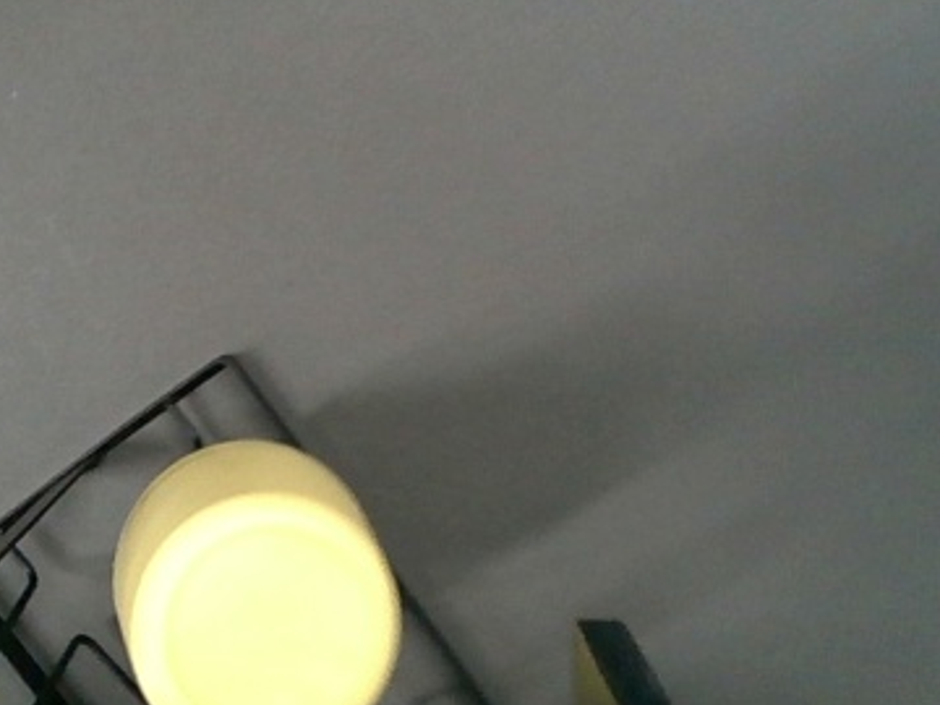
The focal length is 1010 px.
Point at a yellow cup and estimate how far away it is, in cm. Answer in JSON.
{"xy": [254, 591], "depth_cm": 21.2}
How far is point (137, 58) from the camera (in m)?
0.355
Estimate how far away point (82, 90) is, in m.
0.357
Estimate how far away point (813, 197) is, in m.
0.352
